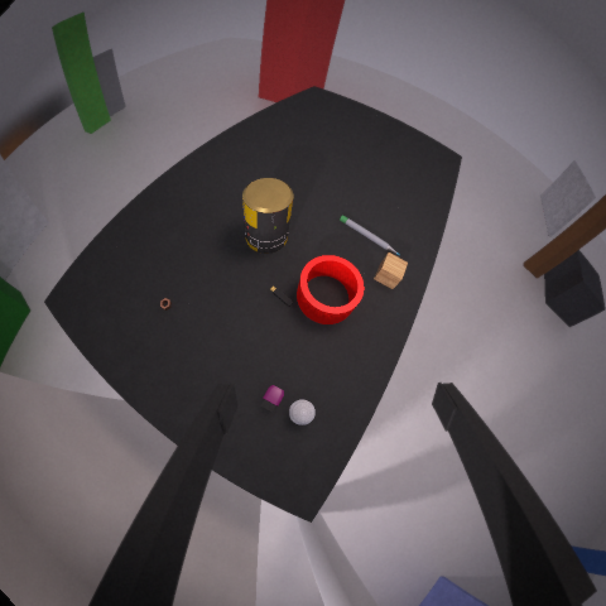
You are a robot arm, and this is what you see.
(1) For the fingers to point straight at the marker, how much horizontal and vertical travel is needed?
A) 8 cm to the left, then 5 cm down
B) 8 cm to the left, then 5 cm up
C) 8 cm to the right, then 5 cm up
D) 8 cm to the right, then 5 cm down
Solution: C
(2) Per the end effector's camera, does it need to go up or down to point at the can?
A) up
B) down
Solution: A
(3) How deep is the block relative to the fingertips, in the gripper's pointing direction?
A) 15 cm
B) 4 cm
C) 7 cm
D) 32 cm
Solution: D
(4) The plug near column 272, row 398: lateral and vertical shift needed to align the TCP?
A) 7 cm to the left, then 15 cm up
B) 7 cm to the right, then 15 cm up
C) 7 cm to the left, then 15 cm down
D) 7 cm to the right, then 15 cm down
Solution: C
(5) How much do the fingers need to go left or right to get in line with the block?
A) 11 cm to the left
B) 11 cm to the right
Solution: B
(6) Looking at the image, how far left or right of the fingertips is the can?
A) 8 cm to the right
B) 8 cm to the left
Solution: B
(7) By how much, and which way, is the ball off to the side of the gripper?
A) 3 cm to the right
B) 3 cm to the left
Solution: B
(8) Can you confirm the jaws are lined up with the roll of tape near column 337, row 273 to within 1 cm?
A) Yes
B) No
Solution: B
